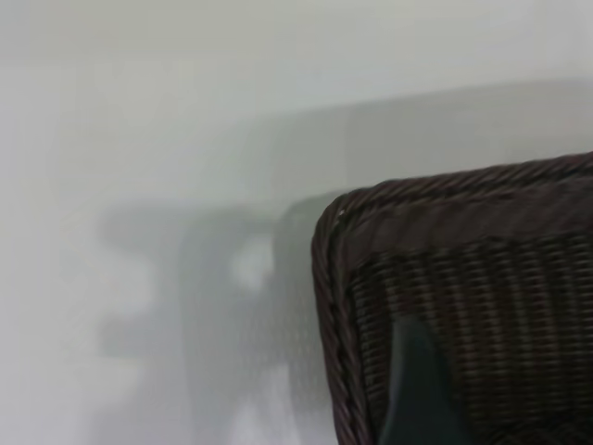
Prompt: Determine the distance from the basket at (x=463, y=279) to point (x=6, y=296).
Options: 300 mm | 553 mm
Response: 300 mm

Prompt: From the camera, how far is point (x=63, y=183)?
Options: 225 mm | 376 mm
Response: 376 mm

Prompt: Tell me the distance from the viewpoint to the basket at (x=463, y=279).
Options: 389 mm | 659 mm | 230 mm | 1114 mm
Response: 389 mm

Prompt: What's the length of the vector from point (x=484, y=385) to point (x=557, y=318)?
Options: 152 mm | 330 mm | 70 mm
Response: 70 mm

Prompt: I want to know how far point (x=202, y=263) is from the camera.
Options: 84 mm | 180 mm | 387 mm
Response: 387 mm

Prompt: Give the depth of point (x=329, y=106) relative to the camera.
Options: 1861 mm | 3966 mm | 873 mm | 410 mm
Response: 410 mm

